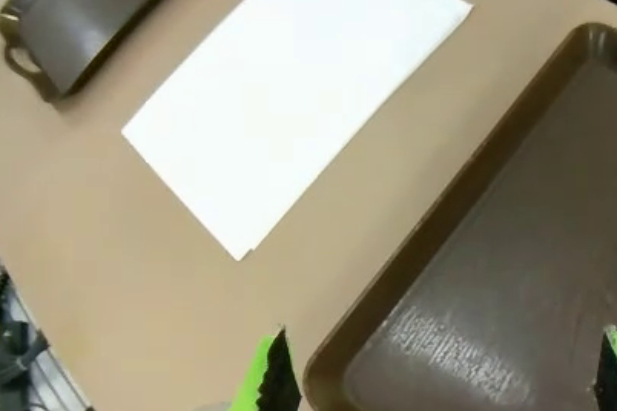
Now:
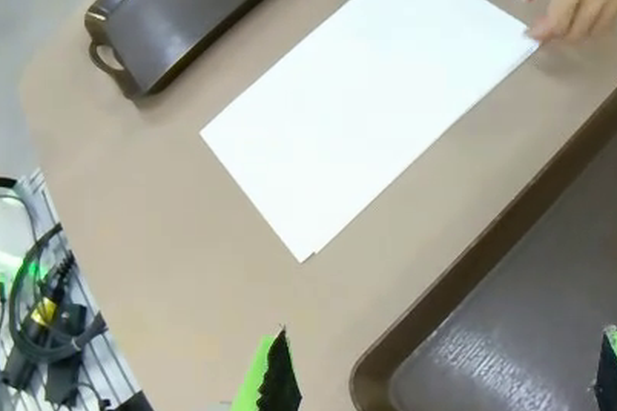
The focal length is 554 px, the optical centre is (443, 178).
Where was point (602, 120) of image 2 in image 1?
[539, 89]
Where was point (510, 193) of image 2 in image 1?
[449, 171]
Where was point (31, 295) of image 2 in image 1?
out of view
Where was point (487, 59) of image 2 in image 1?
[414, 32]
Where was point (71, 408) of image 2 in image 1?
out of view
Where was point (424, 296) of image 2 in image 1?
[371, 287]
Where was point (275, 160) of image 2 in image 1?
[202, 154]
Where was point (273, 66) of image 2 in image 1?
[193, 55]
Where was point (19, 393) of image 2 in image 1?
out of view
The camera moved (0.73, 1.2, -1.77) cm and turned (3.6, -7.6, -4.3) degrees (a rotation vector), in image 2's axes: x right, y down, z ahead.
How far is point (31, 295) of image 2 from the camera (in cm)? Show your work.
Same point in image 1: out of view, so can't triangulate
Estimated depth ≈ 66.8 cm
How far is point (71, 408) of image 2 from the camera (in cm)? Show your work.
Same point in image 1: out of view, so can't triangulate
Estimated depth ≈ 60.1 cm
